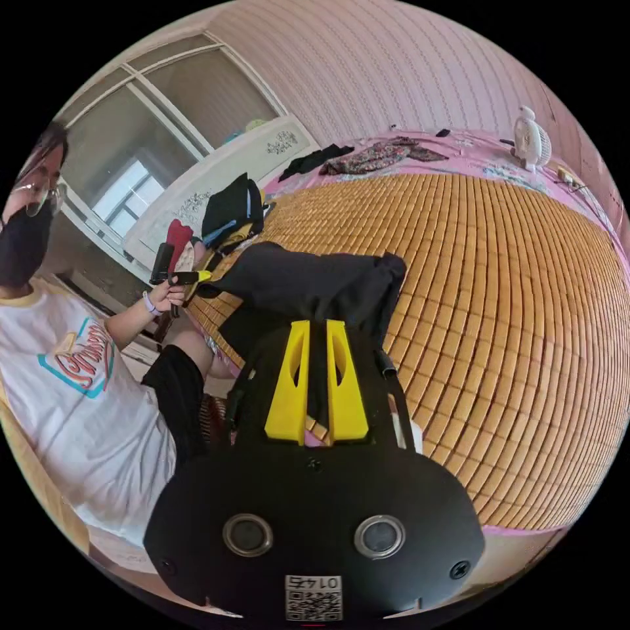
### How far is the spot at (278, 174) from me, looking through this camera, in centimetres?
119.5 cm

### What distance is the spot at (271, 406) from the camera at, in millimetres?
66 mm

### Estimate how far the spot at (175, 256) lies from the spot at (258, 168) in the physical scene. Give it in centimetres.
98.4 cm

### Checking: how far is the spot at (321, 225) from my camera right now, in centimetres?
51.2 cm

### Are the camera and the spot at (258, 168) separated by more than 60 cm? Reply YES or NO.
YES

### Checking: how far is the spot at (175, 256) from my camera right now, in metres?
0.655 m

